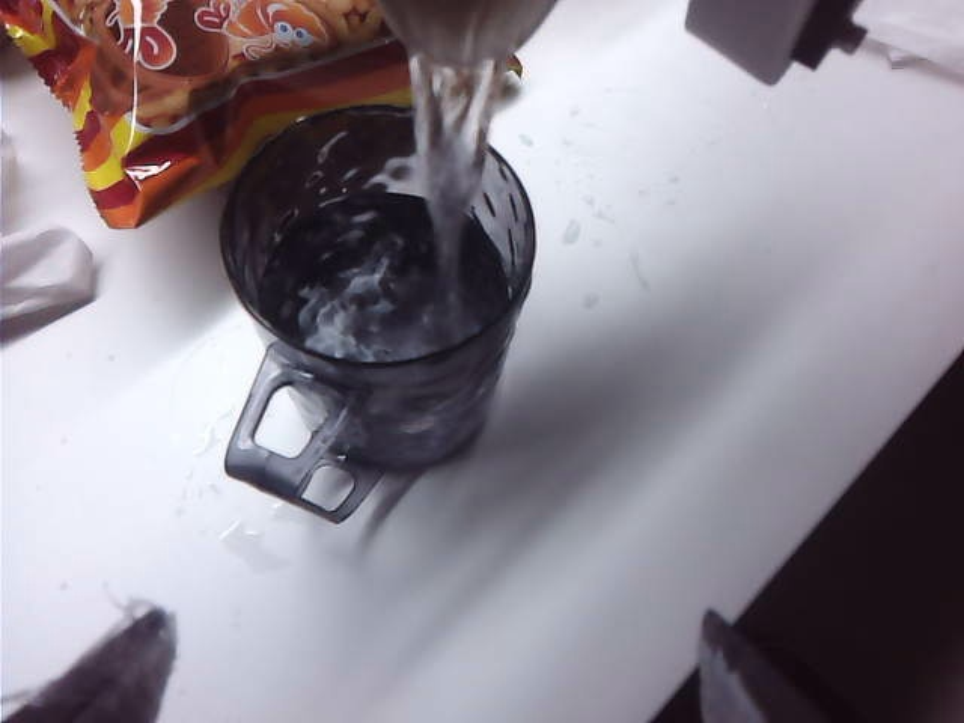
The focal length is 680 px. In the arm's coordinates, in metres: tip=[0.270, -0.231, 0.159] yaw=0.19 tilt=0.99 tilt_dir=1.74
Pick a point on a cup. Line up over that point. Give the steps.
Cup: pixel (380, 417)
Going straight down, the gripper lands at: (442, 684)
Error right in the picture ~ -0.020 m
Error up in the picture ~ 0.061 m
Picture right, in the arm's axes = (cos(yaw), sin(yaw)) = (cos(0.19), sin(0.19)) = (0.982, 0.189)
Picture up, in the arm's axes = (-sin(yaw), cos(yaw)) = (-0.189, 0.982)
Move = error right * picture right + error up * picture up = -0.020 * (0.982, 0.189) + 0.061 * (-0.189, 0.982) = (-0.031, 0.056) m
New position = tip + move = (0.270, -0.231) + (-0.031, 0.056) = (0.239, -0.175) m
Length of the move = sqrt((-0.031)**2 + 0.056**2) = 0.064 m
Lined up to begin with (within 0.02 m)? 0.064 >= 0.02, so no
